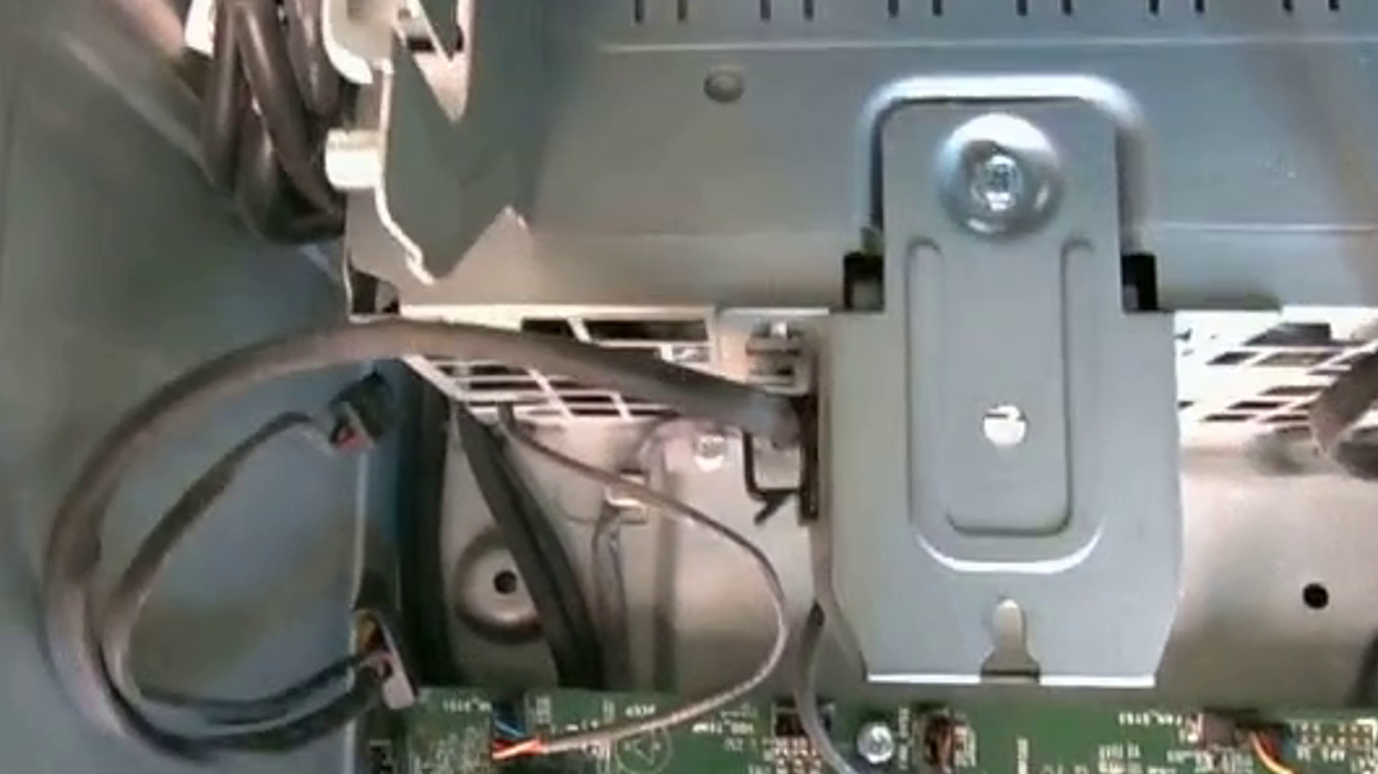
Query: would the metal drive bracket near x=1001, y=402 be more than 3 centimeters across
Reply YES or NO.
Result: YES.
Query: how long is the thing, the metal drive bracket near x=1001, y=402
Tell me briefly.
Result: It's 8.3 centimeters long.
Query: In this picture, how far from the camera is the metal drive bracket near x=1001, y=402? Tell me briefly.
Result: It's about 14.5 centimeters away.
